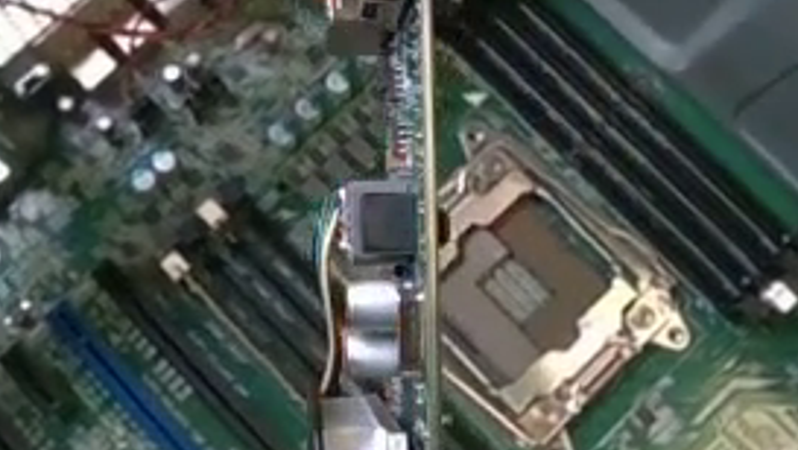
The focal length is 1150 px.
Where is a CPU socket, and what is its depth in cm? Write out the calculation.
Pixel: (553, 293)
Opposite edges: (456, 380), (599, 214)
Span in the image = √((599 − 456)² + (380 − 214)²) = 219 px
Actual span ≈ 7.4 cm
Depth = focal length × actual span ÷ span in the image = 1150 × 7.4 ÷ 219 = 38.9 cm
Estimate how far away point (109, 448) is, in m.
0.38
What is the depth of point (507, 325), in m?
0.38
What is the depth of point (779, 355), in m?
0.38
